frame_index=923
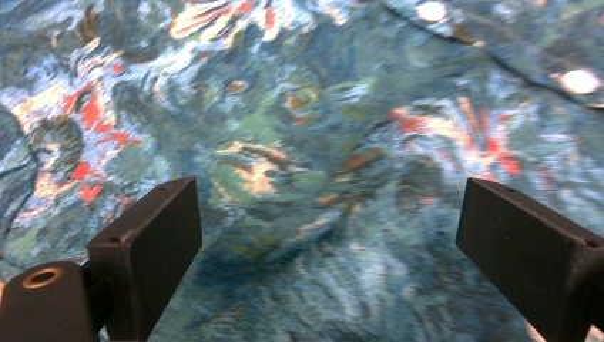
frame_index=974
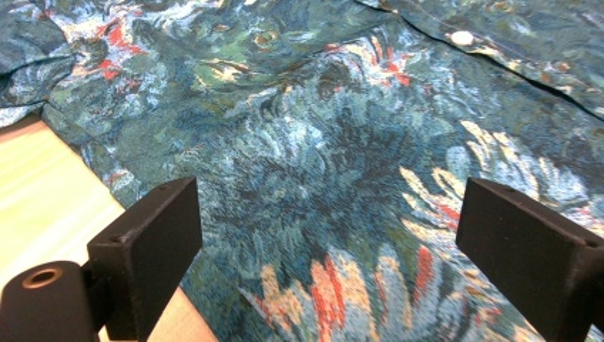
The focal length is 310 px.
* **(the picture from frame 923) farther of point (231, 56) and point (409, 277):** Point (231, 56)
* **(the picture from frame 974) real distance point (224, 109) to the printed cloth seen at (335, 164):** 2.6 inches
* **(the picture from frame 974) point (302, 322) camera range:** 4.4 inches
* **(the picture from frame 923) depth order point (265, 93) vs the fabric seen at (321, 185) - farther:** Point (265, 93)
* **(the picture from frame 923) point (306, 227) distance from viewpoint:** 4.4 inches
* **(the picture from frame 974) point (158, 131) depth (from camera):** 6.0 inches
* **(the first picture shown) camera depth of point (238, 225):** 4.4 inches
